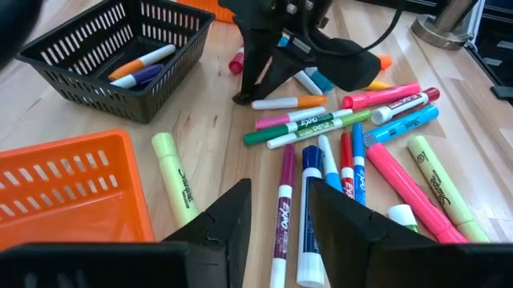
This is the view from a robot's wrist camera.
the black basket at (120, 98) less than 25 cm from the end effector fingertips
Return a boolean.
true
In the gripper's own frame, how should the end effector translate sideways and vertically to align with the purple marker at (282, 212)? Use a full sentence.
To line the gripper up with the purple marker at (282, 212) in its own frame, it should move 0.3 in to the right and 2.5 in down.
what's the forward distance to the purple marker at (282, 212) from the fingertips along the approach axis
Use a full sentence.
The forward offset of the purple marker at (282, 212) from the gripper's fingertips along the approach axis is 3.0 in.
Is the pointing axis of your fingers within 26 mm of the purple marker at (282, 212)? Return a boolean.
false
